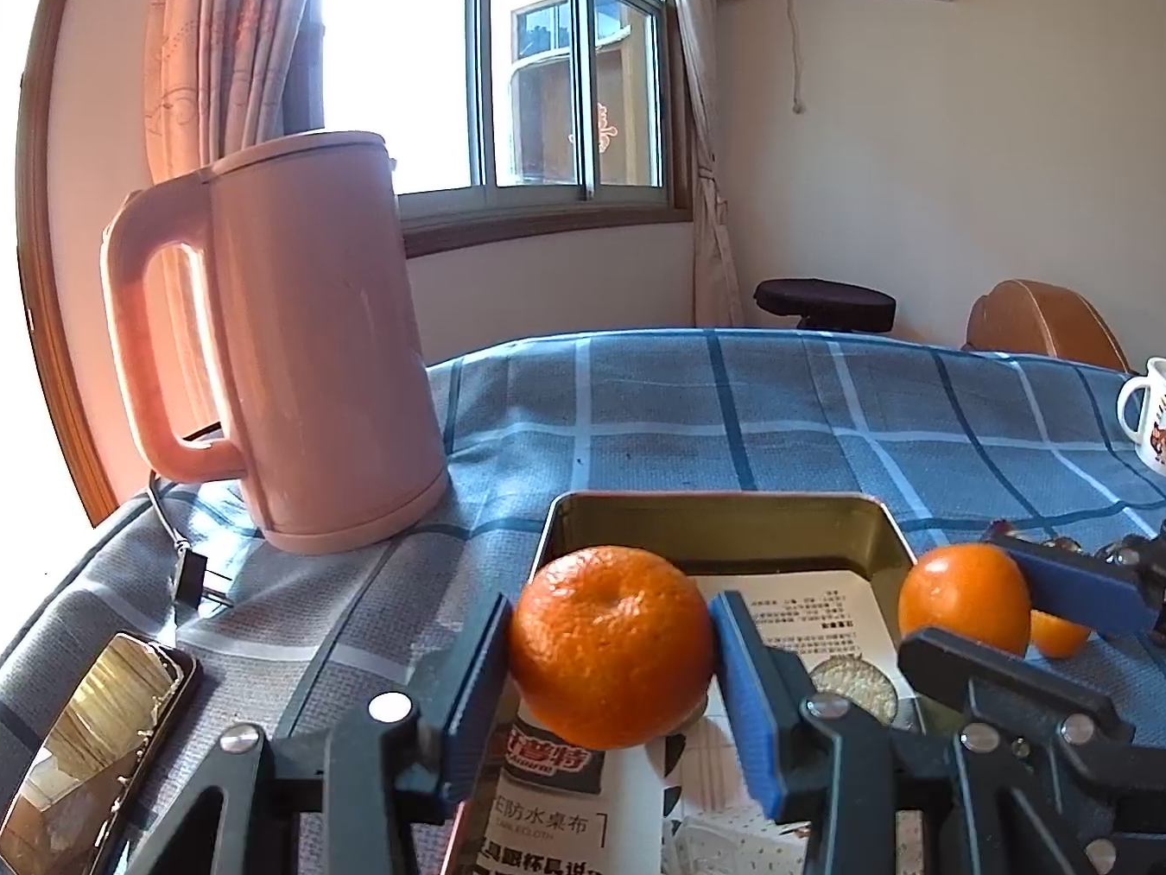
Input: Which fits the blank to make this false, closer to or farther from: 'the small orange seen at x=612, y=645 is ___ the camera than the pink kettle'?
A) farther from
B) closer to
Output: A
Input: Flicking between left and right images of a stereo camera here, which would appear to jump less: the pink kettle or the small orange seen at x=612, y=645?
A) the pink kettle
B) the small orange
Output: A
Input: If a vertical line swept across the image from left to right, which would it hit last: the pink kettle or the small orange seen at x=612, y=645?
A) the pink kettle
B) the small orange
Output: B
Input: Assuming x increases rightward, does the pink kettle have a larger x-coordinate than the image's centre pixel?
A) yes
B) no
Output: B
